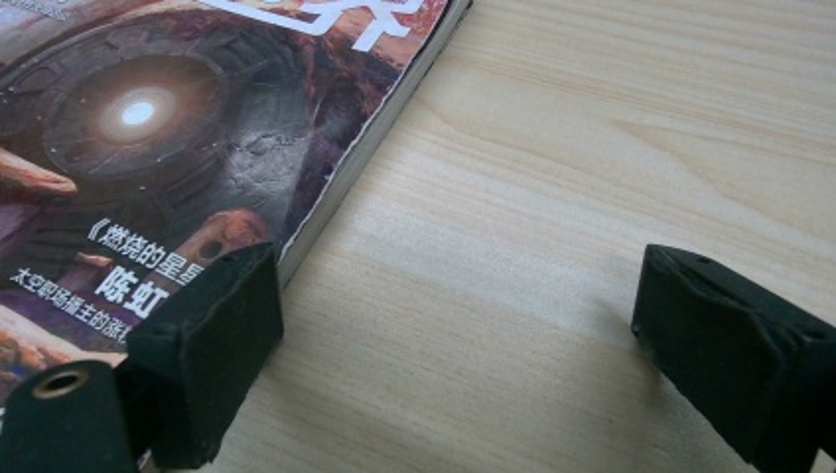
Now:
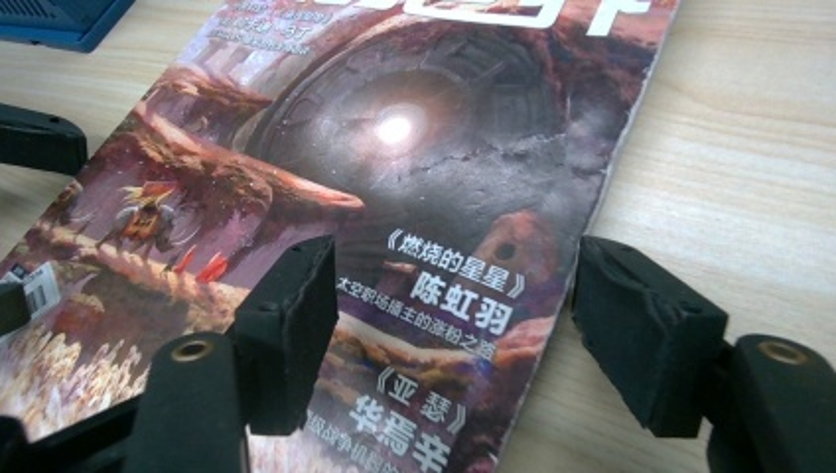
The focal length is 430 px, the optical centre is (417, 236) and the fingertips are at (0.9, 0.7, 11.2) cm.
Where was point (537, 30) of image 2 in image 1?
[308, 36]
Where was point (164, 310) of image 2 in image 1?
out of view
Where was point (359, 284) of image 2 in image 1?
[40, 276]
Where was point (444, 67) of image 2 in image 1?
[209, 58]
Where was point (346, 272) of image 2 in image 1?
[29, 263]
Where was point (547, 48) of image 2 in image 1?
[312, 54]
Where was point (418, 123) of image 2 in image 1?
[165, 109]
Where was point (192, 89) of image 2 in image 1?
out of view
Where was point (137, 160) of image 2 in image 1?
out of view
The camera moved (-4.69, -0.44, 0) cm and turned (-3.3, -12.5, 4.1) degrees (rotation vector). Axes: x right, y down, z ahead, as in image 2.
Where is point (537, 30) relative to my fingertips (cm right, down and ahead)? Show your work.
Match in image 1: (308, 36)
Lens distortion: small
With the camera's turn undone = (308, 36) rotated by (3.3, 12.5, -4.1) degrees = (388, 18)
Disparity in x = 388 - 537 = -149 px
Pixels from centre = 388 - 417 = -29 px
Depth = (focal length * move right - pixels from centre * move ahead) / disparity = (430 * (-4.69) - (-29) * 0) / (-149) = (-2016.7 - 0) / (-149) = -2016.7 / (-149) = 13.5 cm
Right of the camera = (x - centre x) * depth / focal length = (537 - 417) * 13.5 / 430 = 3.8 cm
Down from the camera = (y - centre y) * depth / focal length = (30 - 236) * 13.5 / 430 = -6.5 cm
From the fingertips = (right, down, depth) - fingertips = (3.8, -6.5, 13.5) - (0.9, 0.7, 11.2) = (2.9, -7.2, 2.3) cm
If I closed now, would that point be between the fingertips? no
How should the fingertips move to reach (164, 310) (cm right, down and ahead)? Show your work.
Match in image 1: out of view, so can't triangulate
Estimated depth ≈ 11.8 cm
Right of the camera = (x - centre x) * depth / focal length = (164 - 417) * 11.8 / 430 = -6.9 cm
Down from the camera = (y - centre y) * depth / focal length = (310 - 236) * 11.8 / 430 = 2.0 cm
From the fingertips = (right, down, depth) - fingertips = (-6.9, 2.0, 11.8) - (0.9, 0.7, 11.2) = (-7.8, 1.3, 0.6) cm
If I closed now, would that point be between the fingertips? no
